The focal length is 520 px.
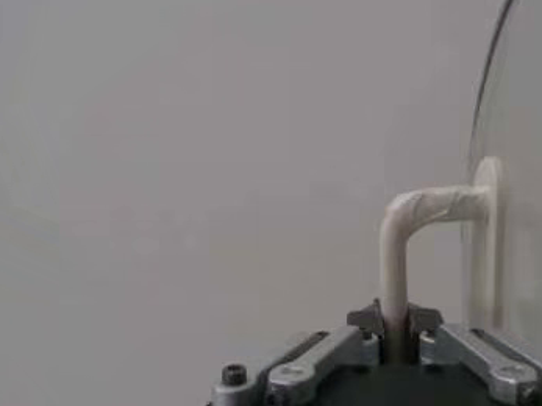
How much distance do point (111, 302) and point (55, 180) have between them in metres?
0.154

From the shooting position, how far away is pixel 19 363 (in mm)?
649

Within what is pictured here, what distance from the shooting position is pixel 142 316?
1.943 ft

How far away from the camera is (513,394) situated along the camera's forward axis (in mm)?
141

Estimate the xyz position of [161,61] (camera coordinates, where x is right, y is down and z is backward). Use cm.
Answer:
(-11.8, -15.7, -59.9)

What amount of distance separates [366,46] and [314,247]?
215 millimetres

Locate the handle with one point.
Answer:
(430, 219)

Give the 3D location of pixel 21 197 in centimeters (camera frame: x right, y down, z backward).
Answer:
(-28.3, -0.6, -64.9)

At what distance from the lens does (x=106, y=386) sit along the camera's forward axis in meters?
0.607

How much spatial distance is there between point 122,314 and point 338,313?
24.6 cm

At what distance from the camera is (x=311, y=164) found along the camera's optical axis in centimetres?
53.4

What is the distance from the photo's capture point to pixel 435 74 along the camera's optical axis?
0.510 m

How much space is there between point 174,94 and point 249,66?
0.296ft

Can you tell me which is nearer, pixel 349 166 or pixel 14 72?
pixel 349 166

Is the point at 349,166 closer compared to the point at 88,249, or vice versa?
the point at 349,166

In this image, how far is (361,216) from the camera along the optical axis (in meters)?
0.514

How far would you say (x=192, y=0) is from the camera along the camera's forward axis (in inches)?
23.27

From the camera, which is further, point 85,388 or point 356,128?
point 85,388
